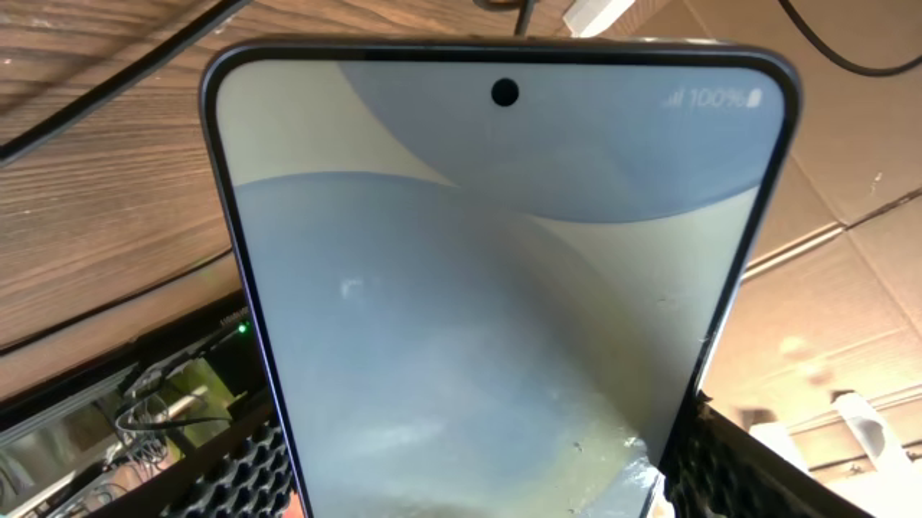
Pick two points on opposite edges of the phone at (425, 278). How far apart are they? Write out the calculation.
Real size ≈ 7.8 cm
Opposite edges: (244, 278), (738, 278)
Apparent size = 738 − 244 = 494 px
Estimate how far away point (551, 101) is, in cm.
6.1
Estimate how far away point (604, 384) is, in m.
0.08
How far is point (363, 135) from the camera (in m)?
0.06
